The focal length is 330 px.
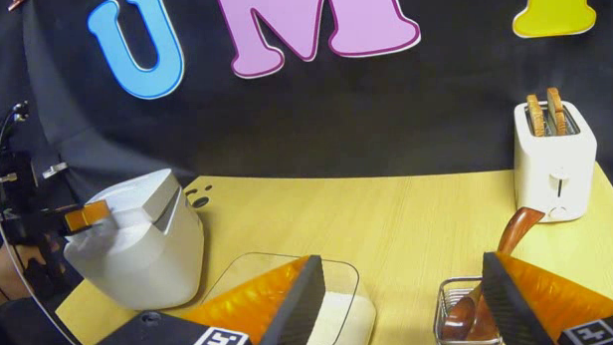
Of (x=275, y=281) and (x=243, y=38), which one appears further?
(x=243, y=38)

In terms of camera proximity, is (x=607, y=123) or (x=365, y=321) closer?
(x=365, y=321)

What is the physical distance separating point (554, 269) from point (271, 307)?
43.5 centimetres

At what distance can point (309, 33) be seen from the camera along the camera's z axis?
0.489 meters

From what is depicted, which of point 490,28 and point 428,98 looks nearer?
point 490,28

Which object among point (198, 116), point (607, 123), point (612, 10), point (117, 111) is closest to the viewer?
point (612, 10)

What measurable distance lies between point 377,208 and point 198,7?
57.1 centimetres

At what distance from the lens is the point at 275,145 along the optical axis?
74.4 centimetres

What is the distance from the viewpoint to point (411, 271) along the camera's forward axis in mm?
467

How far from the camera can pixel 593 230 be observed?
13.76 inches

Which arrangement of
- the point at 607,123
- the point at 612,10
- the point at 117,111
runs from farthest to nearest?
the point at 117,111 > the point at 607,123 > the point at 612,10

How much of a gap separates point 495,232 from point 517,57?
34.7cm

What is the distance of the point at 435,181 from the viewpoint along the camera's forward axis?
0.648 metres

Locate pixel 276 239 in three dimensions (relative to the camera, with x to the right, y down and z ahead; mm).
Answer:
(-67, 157, 650)

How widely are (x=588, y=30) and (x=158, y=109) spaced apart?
961mm

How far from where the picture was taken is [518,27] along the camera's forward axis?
1.217 feet

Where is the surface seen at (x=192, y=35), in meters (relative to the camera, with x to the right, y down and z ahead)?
(-0.245, -0.290, 0.559)

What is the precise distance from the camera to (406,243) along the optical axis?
1.722 ft

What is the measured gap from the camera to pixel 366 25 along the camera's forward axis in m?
0.449

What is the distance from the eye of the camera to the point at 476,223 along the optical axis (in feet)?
1.640

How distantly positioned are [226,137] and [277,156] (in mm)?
137

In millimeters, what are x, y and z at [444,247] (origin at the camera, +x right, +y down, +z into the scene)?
(219, 149, 484)

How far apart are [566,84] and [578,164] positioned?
0.204 metres
